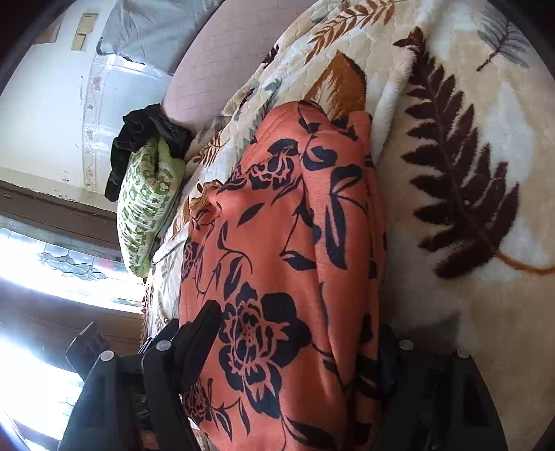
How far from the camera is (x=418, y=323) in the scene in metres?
0.08

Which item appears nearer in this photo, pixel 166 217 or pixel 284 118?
pixel 284 118

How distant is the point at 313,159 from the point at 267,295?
6.7 centimetres

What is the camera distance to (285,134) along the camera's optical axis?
0.431 feet

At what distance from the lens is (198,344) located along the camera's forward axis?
83 mm

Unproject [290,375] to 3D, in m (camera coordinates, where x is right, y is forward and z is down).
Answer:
(0.004, 0.072, 0.051)

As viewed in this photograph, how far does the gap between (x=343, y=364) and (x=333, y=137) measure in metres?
0.10

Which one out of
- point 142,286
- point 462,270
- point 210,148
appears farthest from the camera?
point 142,286

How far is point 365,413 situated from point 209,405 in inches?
4.50

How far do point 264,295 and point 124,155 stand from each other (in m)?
0.74

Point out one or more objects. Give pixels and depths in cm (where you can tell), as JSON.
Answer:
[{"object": "bright window", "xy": [52, 263]}, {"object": "garment", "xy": [277, 263], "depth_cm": 9.8}]

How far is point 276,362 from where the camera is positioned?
0.08 meters

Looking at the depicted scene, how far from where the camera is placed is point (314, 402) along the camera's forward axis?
0.06 meters

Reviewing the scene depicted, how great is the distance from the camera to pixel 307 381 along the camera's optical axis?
68mm

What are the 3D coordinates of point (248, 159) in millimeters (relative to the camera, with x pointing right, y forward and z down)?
(-29, 173, -74)

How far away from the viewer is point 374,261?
3.18 inches

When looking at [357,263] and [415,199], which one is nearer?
[357,263]

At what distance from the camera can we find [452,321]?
0.07 m
